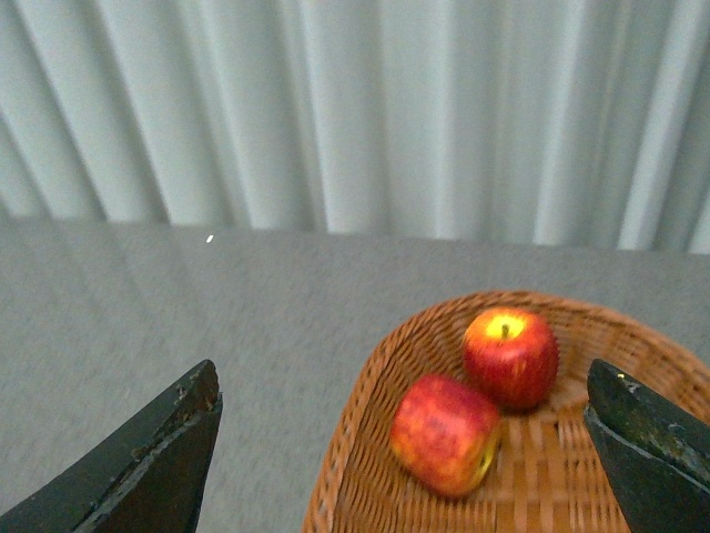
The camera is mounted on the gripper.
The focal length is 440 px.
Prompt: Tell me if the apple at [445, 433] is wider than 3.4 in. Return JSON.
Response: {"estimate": false}

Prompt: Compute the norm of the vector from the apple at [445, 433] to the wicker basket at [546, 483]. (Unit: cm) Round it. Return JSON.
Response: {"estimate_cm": 9}

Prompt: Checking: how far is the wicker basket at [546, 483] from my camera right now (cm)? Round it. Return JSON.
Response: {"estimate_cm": 29}

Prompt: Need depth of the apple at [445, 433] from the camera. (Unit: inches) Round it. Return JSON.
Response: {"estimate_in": 10}

